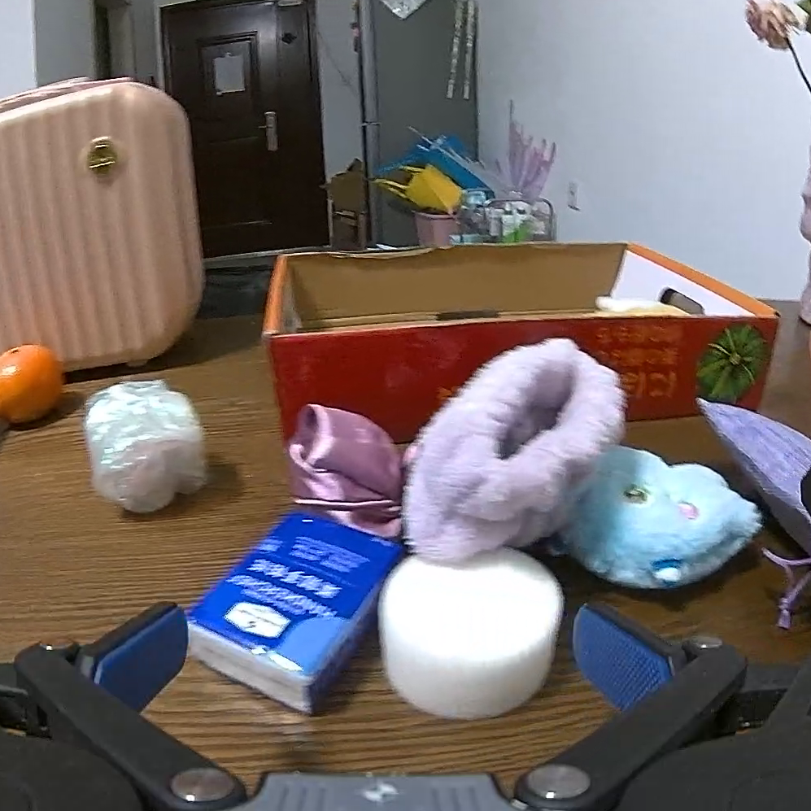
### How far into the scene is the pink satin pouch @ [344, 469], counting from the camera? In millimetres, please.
247 millimetres

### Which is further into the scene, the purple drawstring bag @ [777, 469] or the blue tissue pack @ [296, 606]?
The purple drawstring bag

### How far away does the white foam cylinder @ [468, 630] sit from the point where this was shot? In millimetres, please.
183 millimetres

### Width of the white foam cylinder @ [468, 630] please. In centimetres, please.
5.8 centimetres

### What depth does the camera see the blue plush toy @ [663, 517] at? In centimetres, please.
21.9 centimetres

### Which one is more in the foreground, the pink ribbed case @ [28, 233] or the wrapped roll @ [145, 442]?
The wrapped roll

